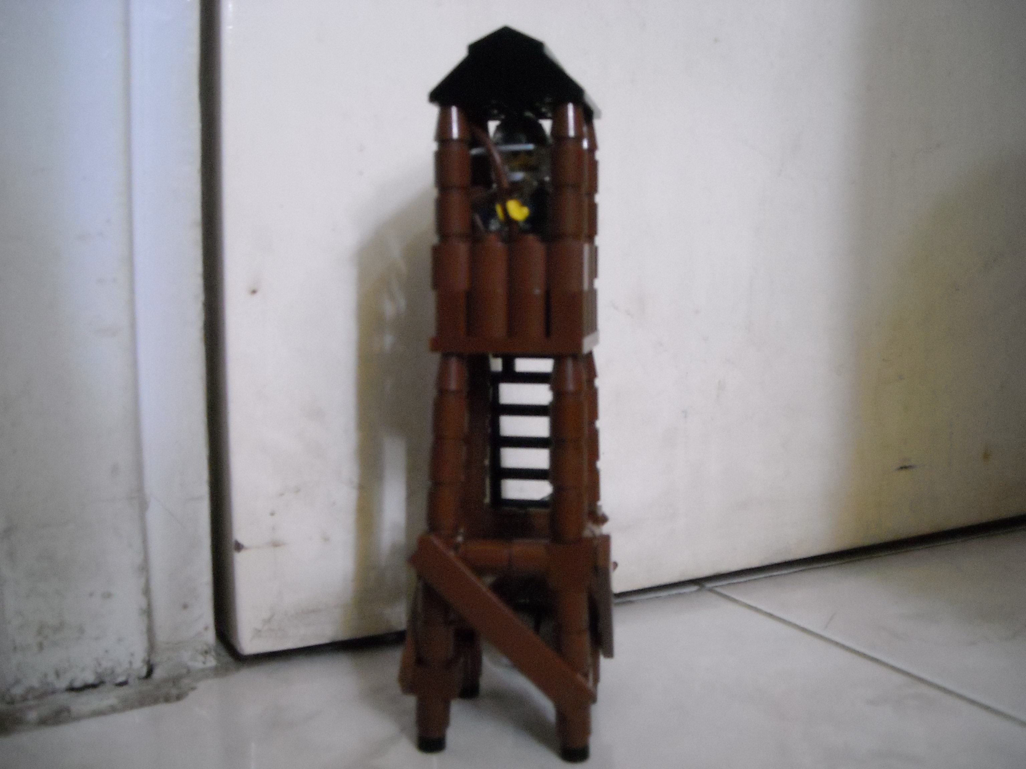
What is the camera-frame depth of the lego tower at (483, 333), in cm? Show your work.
Edges: (483, 36), (442, 749)
Real size parallel to the image plane ≈ 15.9 cm
Size in the image = √((483 − 442)² + (749 − 36)²) = 714 px
Focal length ≈ 1040 px
Distance = focal length × real size / size in the image = 1040 × 15.9 / 714 = 23.2 cm
